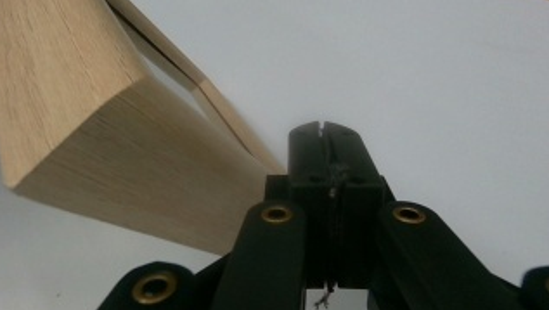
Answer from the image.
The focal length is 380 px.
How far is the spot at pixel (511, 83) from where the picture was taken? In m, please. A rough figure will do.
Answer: The spot at pixel (511, 83) sits about 0.22m away.
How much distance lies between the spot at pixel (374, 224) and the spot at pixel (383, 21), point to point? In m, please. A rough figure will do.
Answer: Best guess: 0.23m.
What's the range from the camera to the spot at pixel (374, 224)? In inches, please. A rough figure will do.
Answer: It's about 3in away.
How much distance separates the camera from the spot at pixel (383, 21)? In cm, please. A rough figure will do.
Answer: It's roughly 27cm from the lens.
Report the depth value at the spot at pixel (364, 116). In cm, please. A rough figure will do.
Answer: About 22cm from the camera.
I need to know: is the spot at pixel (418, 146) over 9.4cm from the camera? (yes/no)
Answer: yes
